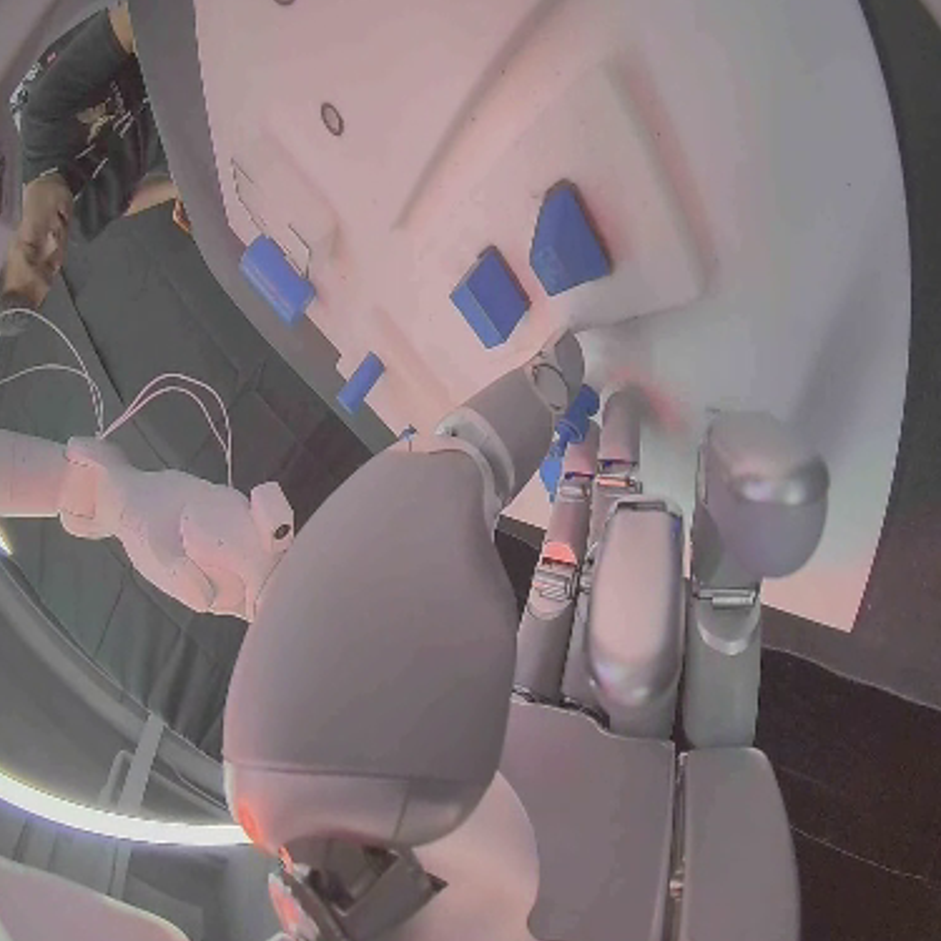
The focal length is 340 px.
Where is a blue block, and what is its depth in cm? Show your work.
Location: (565, 252)
Edge pixels: (542, 203), (579, 282)
Size in pixels = √((579 - 542)² + (282 - 203)²) = 87 px
Physical size ≈ 2.0 cm
Depth = focal length × physical size / size in pixels = 340 × 2.0 / 87 = 7.8 cm
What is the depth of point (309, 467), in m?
1.01
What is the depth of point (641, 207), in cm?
6.7
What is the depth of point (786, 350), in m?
0.07
